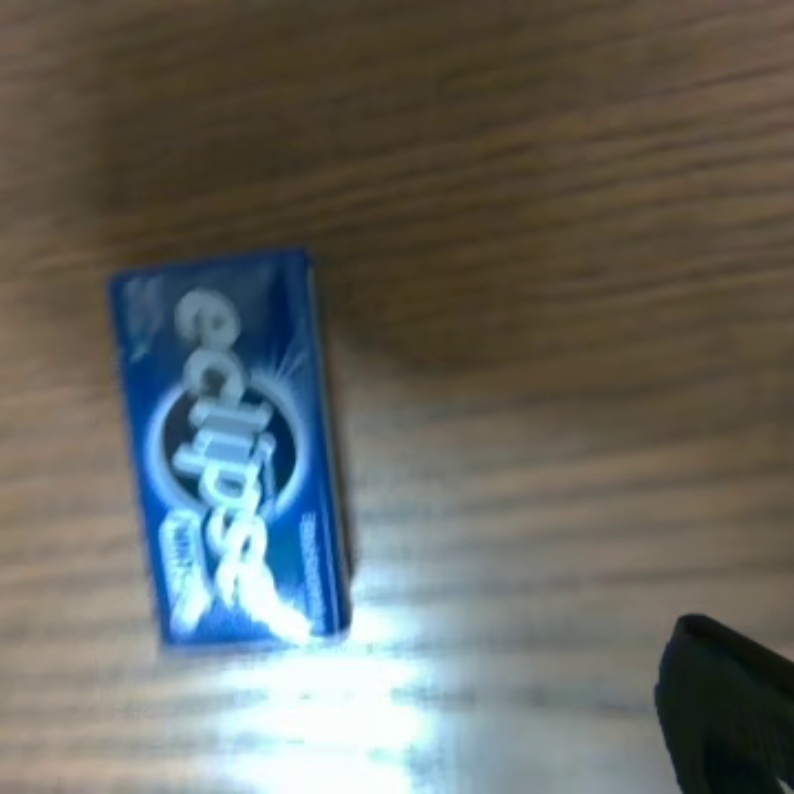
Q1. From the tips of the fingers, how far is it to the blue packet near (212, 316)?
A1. 6.4 centimetres.

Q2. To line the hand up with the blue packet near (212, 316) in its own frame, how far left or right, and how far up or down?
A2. 1.7 centimetres to the left / 2.7 centimetres up.

